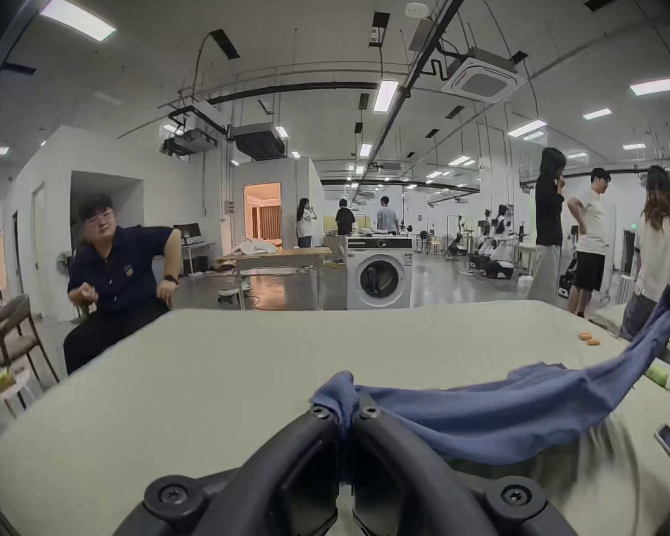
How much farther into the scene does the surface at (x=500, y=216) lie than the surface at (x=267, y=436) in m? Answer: roughly 3.92 m
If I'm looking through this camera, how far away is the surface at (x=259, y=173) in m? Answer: roughly 6.61 m
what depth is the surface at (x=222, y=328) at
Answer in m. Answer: roughly 0.83 m
